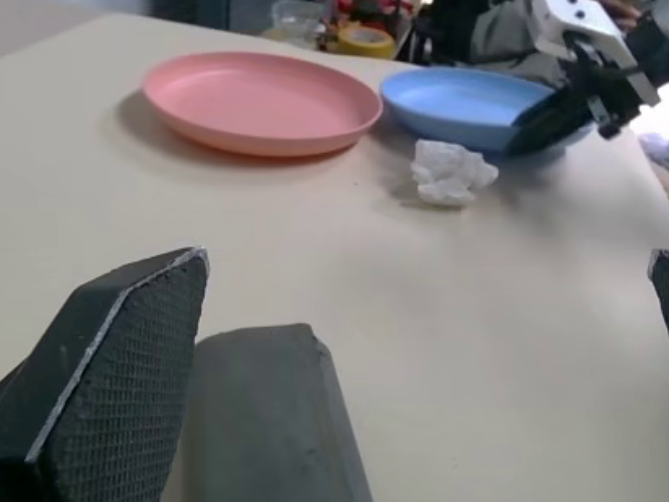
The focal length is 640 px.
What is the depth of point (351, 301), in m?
0.342
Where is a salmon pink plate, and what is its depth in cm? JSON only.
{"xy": [246, 104], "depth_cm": 54.8}
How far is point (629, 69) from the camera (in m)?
0.449
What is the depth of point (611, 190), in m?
0.520
